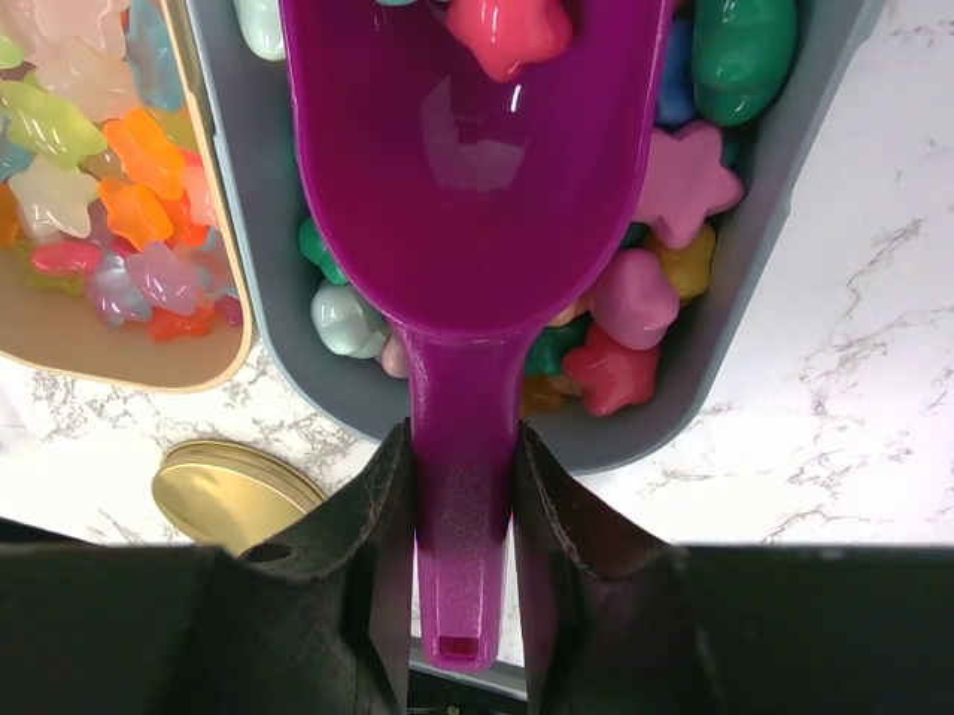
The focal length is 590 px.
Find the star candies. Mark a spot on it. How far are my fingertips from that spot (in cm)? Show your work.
Where the fingertips would meet: pixel (466, 440), depth ≈ 14.9 cm
Star candies: pixel (678, 186), depth ≈ 10.8 cm
Ahead = object depth - fingertip depth = 10.8 - 14.9 = -4.1 cm
Right of the fingertips ≈ 4.0 cm
Down from the fingertips ≈ -5.3 cm
Distance = √(ahead² + right² + down²) = √((-4.1)² + 4.0² + (-5.3)²) = 7.8 cm
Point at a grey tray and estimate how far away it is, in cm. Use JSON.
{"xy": [732, 310], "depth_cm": 11.2}
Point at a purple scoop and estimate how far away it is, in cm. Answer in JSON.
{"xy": [477, 164], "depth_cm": 10.8}
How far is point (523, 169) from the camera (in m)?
0.107
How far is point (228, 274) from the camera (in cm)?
15.5
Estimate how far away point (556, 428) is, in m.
0.160
